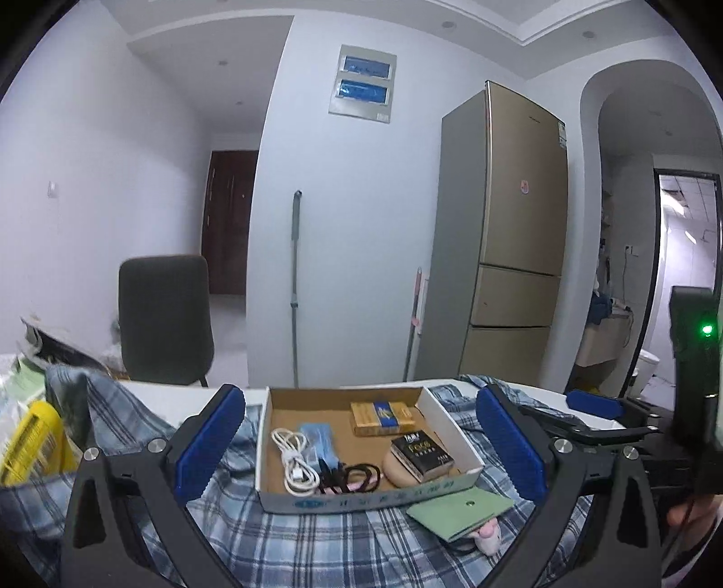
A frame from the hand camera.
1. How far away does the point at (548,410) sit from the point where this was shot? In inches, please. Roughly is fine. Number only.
14
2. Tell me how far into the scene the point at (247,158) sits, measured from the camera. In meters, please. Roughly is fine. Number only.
3.33
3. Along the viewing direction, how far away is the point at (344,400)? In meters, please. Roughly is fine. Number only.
0.39
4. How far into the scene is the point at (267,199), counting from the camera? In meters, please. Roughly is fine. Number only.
1.23
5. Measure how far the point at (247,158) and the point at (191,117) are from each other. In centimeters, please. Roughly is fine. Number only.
116
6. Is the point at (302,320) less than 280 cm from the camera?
Yes.
